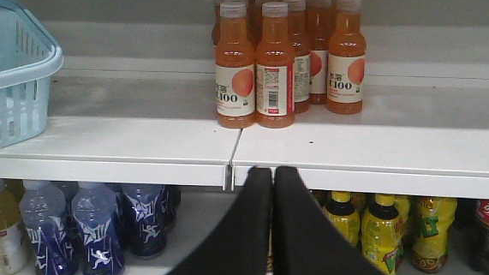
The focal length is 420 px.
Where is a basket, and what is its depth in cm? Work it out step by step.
Pixel: (31, 54)
Edges: (31, 14), (31, 137)
Span in the image = 137 − 14 = 123 px
Real span ≈ 18.9 cm
Distance = focal length × real span ÷ span in the image = 420 × 18.9 ÷ 123 = 64.5 cm
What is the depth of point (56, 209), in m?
0.719
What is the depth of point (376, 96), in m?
0.815
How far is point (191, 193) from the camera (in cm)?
101.6
